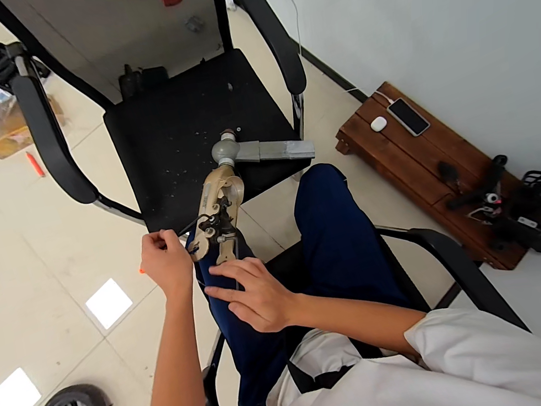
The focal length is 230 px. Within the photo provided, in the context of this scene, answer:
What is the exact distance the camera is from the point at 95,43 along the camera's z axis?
1.328 m

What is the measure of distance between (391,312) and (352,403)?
0.504 feet

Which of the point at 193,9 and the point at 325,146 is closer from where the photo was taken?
the point at 325,146

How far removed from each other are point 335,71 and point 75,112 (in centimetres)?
135.1

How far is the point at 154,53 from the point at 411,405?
5.525 ft

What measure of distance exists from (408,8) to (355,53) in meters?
0.289

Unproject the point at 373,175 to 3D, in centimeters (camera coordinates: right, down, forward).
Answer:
(45.7, -12.1, 102.0)

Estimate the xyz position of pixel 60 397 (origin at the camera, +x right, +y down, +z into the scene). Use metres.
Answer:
(-0.832, 0.770, 0.911)

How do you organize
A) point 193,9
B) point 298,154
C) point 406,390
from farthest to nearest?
point 193,9 → point 298,154 → point 406,390

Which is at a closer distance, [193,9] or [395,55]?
[395,55]

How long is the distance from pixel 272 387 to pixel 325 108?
1107 mm

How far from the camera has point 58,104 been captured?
1207 millimetres

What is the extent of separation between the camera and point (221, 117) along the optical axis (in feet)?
2.167

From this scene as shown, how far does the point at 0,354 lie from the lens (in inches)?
58.36

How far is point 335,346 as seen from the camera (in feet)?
1.325

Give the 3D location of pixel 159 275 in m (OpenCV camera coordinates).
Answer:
(-0.178, 0.116, 0.371)

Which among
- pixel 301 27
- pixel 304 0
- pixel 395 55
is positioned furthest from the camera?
pixel 301 27

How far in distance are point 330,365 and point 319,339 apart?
4.5 cm

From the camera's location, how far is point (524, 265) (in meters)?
0.780

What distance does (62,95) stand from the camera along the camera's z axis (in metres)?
1.212

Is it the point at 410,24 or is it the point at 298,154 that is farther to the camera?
the point at 410,24

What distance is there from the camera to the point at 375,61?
3.021 ft

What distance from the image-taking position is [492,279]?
2.901 ft
